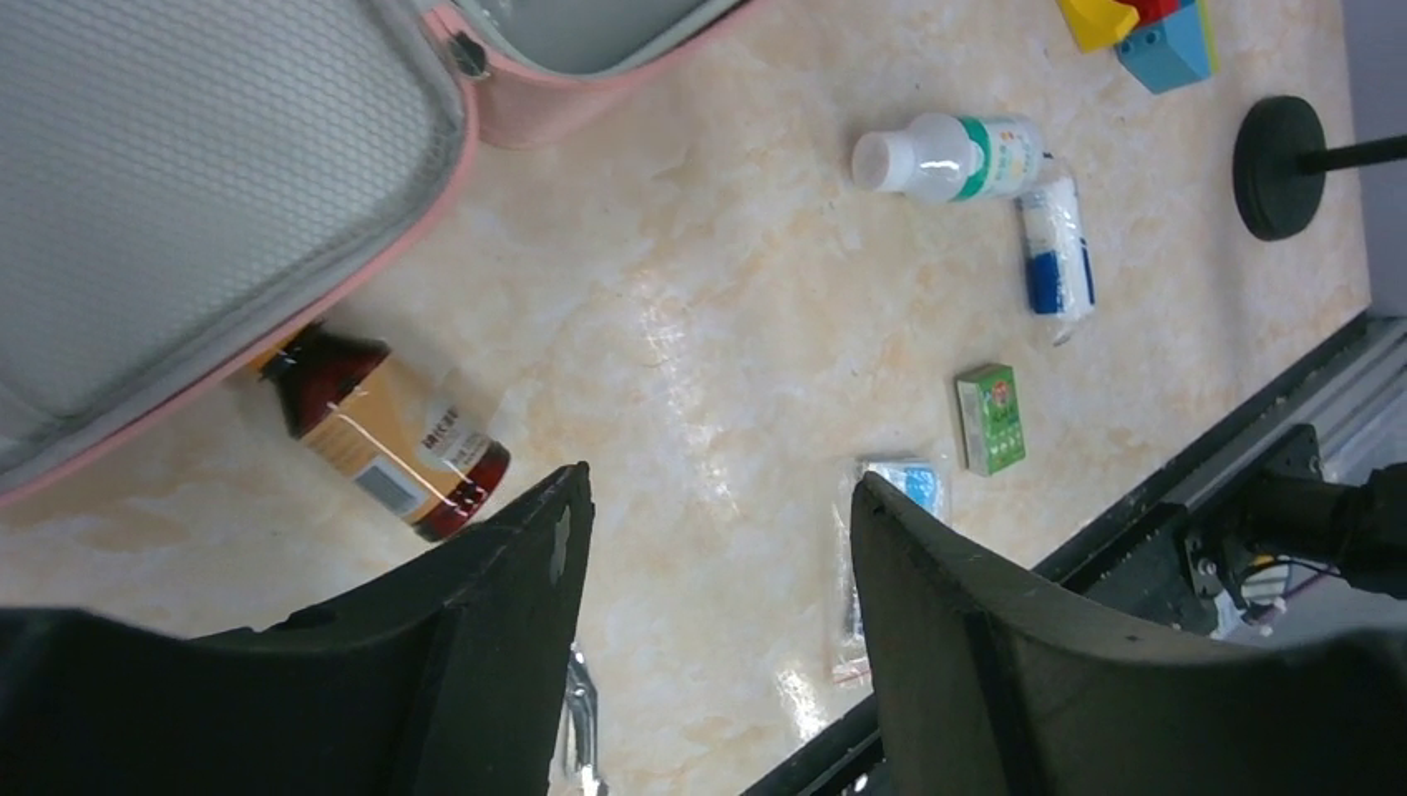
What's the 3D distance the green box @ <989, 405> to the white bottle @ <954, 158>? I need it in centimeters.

About 14.1 cm

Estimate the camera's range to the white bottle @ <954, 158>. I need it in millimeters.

About 351 mm

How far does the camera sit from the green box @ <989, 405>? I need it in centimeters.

About 40.9 cm

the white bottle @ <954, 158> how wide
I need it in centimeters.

About 4.0 cm

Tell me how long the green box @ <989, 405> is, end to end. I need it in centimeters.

About 6.2 cm

